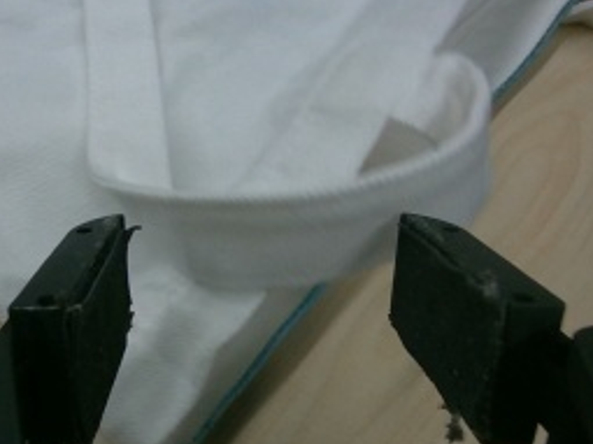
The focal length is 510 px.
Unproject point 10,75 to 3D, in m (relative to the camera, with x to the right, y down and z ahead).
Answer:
(-0.115, -0.059, 0.187)

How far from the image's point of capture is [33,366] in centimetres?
6.4

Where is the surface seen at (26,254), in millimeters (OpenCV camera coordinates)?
(-85, 10, 148)

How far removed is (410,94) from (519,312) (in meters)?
0.124

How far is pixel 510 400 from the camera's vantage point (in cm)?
7.4

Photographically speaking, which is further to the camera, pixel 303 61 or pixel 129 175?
pixel 303 61

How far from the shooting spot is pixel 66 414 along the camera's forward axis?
0.214ft

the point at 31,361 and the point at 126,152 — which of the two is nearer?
the point at 31,361

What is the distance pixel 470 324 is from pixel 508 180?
0.419 ft

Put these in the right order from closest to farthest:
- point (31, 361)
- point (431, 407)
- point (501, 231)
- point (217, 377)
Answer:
point (31, 361) → point (217, 377) → point (431, 407) → point (501, 231)

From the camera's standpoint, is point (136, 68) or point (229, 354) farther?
point (136, 68)

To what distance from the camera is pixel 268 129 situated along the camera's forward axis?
6.93 inches

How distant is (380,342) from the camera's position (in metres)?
0.157

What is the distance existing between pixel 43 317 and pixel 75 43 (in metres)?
0.171

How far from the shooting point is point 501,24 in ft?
0.702

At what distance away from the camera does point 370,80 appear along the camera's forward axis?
0.186 metres

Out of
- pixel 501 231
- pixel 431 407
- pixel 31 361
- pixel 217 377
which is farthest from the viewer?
pixel 501 231

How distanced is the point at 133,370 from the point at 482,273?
83 mm

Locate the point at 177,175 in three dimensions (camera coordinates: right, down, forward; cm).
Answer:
(-4.0, -1.6, 16.5)

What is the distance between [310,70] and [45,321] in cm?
15.1

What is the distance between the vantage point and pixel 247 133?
175 millimetres

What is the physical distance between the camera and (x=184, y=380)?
0.119 m

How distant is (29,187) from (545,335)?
155 mm
